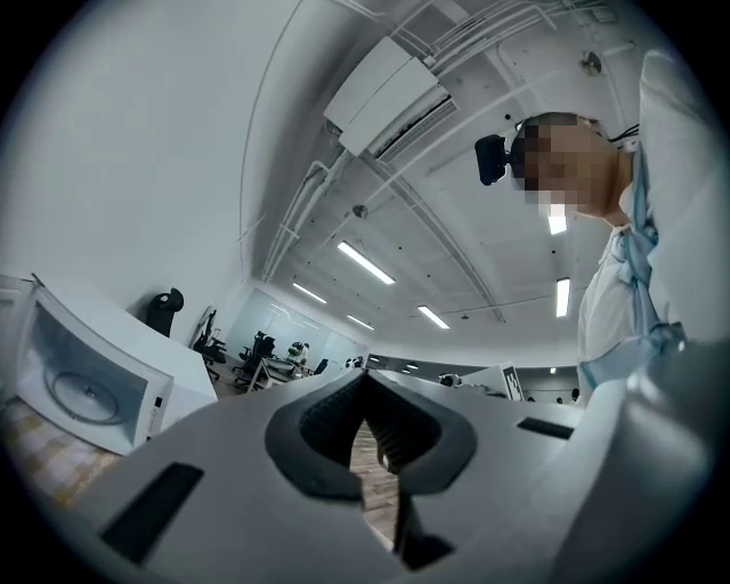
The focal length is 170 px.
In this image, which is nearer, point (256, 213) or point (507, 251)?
point (256, 213)

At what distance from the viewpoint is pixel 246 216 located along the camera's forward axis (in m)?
1.822

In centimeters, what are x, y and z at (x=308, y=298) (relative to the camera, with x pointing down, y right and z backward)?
(24.7, -187.5, -553.3)

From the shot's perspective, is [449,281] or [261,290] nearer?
[449,281]

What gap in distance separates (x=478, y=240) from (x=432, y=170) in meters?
1.367

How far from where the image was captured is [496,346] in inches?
152.97

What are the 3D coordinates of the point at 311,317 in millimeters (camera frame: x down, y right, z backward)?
(872, -1728, -5414)

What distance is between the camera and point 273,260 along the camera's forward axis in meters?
3.788

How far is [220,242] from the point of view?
1.565 m

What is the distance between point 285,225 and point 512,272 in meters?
4.113

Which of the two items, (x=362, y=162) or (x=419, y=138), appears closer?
(x=419, y=138)

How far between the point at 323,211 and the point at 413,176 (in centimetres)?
194.1

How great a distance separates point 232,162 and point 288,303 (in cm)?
479.4

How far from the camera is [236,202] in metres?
1.349

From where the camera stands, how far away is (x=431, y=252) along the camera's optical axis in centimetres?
324.0

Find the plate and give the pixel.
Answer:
(79, 396)

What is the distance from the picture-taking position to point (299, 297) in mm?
5414

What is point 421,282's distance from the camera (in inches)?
161.75
